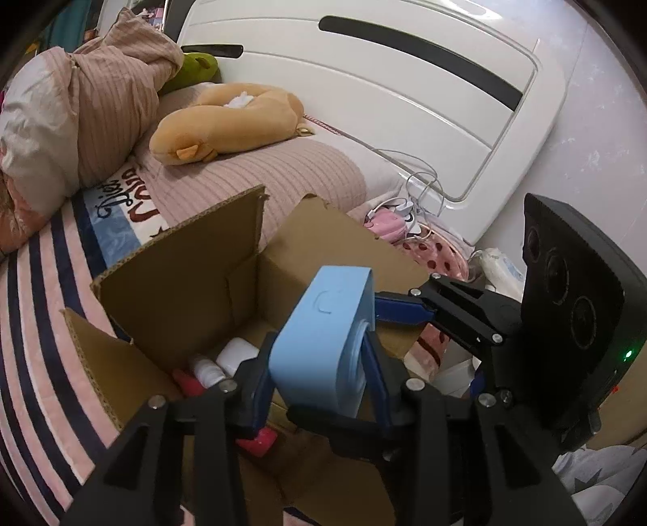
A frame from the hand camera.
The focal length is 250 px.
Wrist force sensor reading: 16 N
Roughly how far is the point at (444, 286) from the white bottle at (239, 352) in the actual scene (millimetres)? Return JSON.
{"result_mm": 202}

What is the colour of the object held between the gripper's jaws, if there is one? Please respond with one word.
Blue

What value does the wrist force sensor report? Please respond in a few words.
16 N

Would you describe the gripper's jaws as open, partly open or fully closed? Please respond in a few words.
Partly open, around an object

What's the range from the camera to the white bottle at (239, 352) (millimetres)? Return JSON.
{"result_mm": 238}

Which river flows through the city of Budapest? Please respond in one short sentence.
The Danube flows through Budapest.

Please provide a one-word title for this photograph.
Packing

